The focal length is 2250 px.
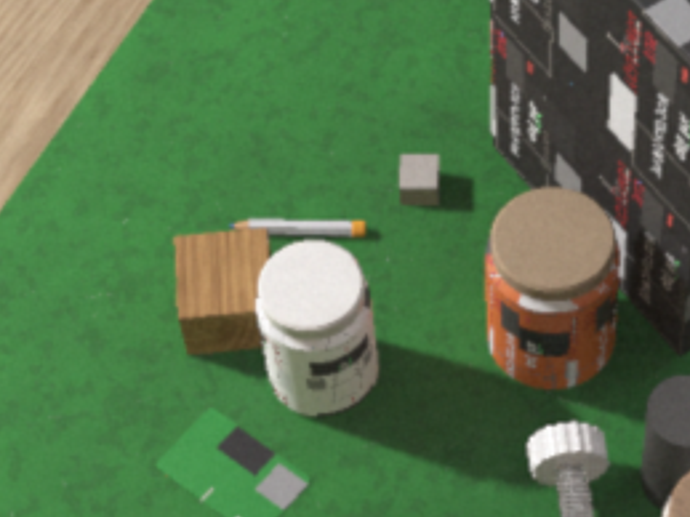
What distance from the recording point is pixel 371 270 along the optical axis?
1.504 metres

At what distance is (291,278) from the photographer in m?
1.374

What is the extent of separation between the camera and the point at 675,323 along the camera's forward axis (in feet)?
4.684

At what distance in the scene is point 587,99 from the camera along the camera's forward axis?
4.482ft

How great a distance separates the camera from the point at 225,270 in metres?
1.456

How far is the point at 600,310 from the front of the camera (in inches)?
54.27

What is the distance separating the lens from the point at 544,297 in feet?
4.437
